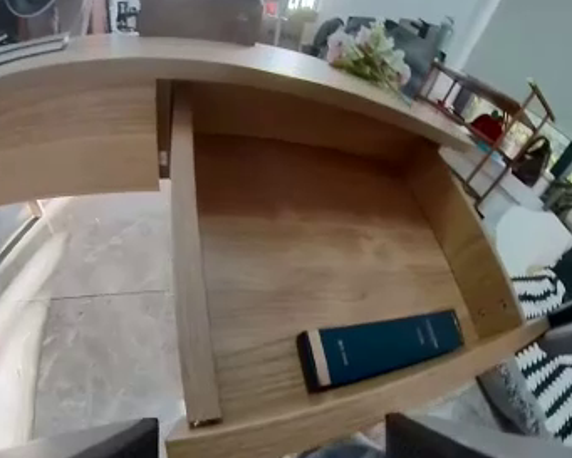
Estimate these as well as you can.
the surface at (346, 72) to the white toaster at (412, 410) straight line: white toaster not found
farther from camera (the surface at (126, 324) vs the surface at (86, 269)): the surface at (86, 269)
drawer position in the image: (297, 240)
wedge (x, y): no wedge in this image
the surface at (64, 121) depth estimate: 173 millimetres
